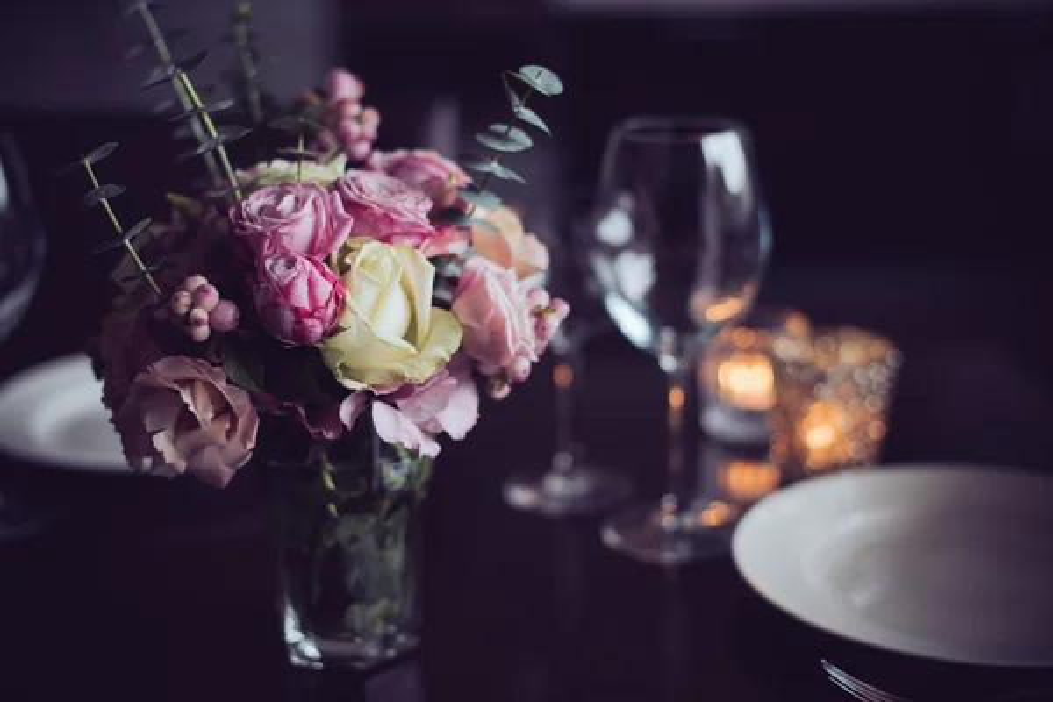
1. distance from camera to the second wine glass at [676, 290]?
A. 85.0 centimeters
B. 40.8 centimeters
A
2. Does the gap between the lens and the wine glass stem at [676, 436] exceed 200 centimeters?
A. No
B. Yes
A
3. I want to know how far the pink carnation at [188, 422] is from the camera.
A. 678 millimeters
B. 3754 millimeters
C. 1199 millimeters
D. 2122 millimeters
A
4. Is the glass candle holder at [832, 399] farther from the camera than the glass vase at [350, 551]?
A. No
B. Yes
B
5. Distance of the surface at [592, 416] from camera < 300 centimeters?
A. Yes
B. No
A
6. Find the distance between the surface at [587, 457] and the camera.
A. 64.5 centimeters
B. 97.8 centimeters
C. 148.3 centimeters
B
